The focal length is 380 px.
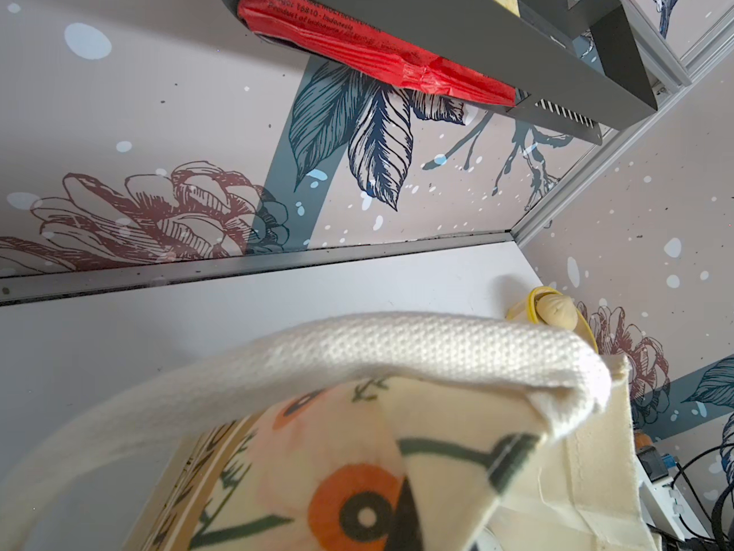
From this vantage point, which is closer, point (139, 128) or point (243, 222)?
point (139, 128)

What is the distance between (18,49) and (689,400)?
1.001m

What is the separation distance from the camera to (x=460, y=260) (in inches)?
28.22

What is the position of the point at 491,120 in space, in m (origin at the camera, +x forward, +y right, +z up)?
(0.543, 0.185, 0.214)

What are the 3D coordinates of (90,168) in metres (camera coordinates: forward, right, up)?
(0.358, -0.223, 0.083)

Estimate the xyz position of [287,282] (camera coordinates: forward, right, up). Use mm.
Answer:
(505, -94, -8)

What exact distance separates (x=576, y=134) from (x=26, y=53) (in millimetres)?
425

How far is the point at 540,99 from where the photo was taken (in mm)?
279

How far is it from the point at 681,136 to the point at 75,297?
920 mm

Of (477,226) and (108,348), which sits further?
(477,226)

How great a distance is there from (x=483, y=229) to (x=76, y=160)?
698mm

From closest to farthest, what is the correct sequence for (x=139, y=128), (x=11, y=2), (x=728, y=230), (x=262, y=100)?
(x=11, y=2) < (x=139, y=128) < (x=262, y=100) < (x=728, y=230)

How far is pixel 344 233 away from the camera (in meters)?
0.599

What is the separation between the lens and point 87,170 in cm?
35.8

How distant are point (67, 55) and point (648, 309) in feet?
2.957

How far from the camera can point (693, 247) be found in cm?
63.7

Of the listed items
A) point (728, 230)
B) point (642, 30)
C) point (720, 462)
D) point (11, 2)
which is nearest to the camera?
point (11, 2)

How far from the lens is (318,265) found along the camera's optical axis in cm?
56.8

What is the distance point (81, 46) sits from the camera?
0.940 feet

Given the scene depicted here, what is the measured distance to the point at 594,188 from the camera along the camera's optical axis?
77.1 centimetres

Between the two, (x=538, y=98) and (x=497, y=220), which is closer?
(x=538, y=98)

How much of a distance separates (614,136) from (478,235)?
333 millimetres

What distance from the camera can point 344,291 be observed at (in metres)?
0.540
